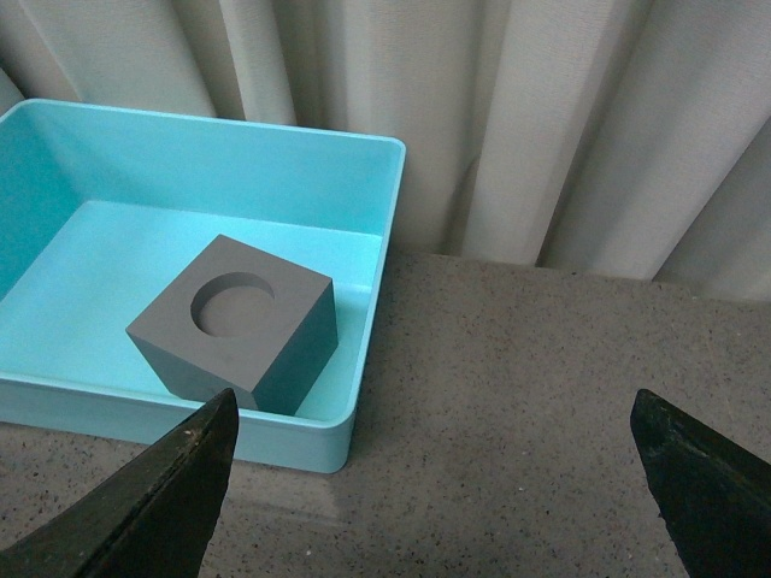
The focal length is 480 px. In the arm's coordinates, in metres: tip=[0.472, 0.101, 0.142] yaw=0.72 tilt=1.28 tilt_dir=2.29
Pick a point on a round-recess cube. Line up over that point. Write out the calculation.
Round-recess cube: at (235, 318)
Going straight down, the gripper lands: below the image
Error right in the image ≈ -0.103 m
Error up in the image ≈ 0.140 m
Image right, in the arm's axes = (cos(yaw), sin(yaw)) = (cos(0.72), sin(0.72)) = (0.752, 0.659)
Image up, in the arm's axes = (-sin(yaw), cos(yaw)) = (-0.659, 0.752)
Move = error right × image right + error up × image up = -0.103 × (0.752, 0.659) + 0.140 × (-0.659, 0.752) = (-0.170, 0.037) m
New position = tip + move = (0.472, 0.101) + (-0.170, 0.037) = (0.302, 0.138) m
Distance to move = √((-0.170)² + 0.037²) = 0.174 m
Already lined up (within 0.02 m)? 0.174 ≥ 0.02, so no
